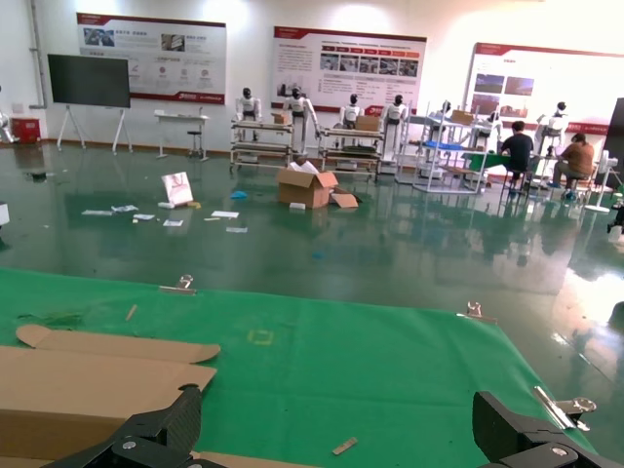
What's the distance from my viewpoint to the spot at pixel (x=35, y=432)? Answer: About 0.38 m.
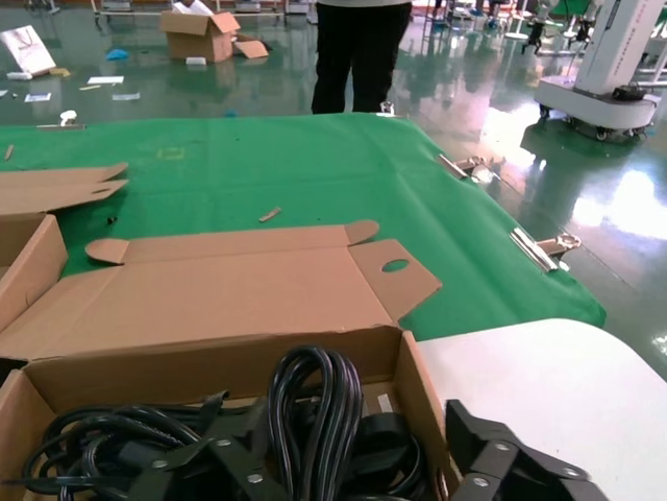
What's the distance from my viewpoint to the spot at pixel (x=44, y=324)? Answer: About 0.30 m.
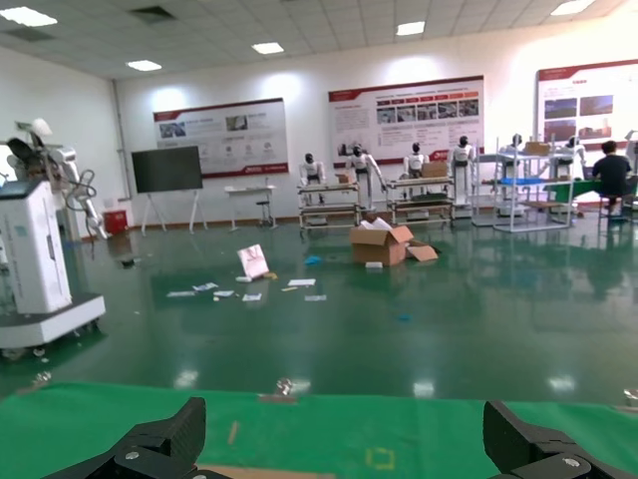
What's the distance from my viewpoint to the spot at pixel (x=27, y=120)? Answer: About 6.59 m.
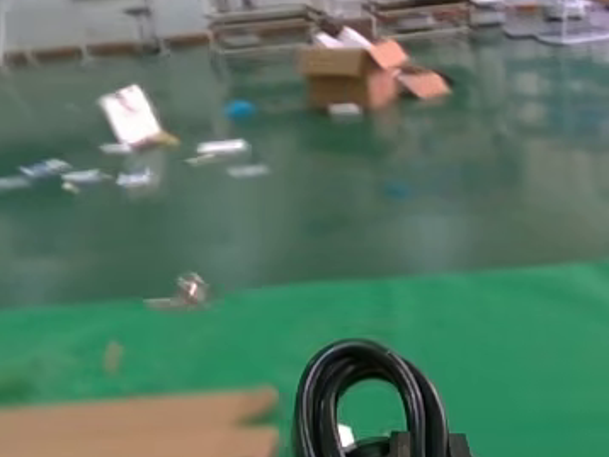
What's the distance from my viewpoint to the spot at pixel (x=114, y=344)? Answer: About 0.74 m.
